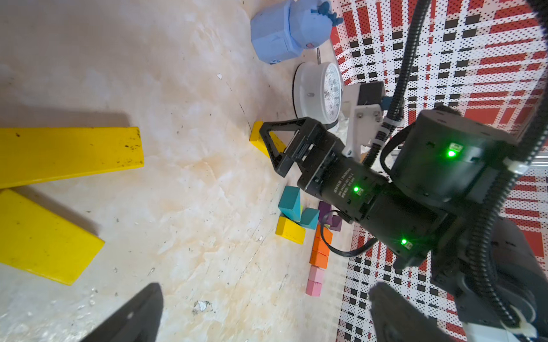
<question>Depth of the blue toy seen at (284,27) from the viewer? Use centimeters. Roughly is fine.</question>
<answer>26 centimeters</answer>
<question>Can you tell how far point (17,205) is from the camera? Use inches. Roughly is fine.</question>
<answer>4 inches</answer>
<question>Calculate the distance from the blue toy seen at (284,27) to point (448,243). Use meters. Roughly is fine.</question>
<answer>0.26 meters</answer>
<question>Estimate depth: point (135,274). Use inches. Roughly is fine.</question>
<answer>7 inches</answer>
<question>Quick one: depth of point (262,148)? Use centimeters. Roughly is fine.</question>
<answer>31 centimeters</answer>
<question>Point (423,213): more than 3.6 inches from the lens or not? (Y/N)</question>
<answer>Y</answer>
